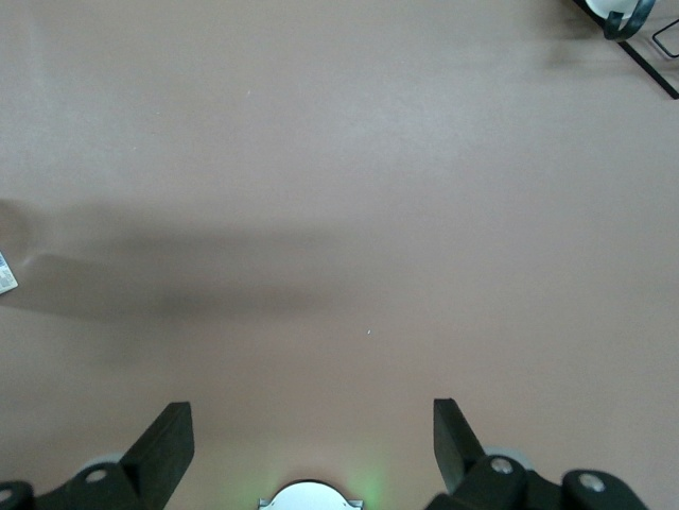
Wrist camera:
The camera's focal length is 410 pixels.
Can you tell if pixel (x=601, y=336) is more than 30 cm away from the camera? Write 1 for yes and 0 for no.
1

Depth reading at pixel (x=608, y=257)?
62.3 cm

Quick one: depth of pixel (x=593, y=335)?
65.2 cm

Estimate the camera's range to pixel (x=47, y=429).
70.3 cm

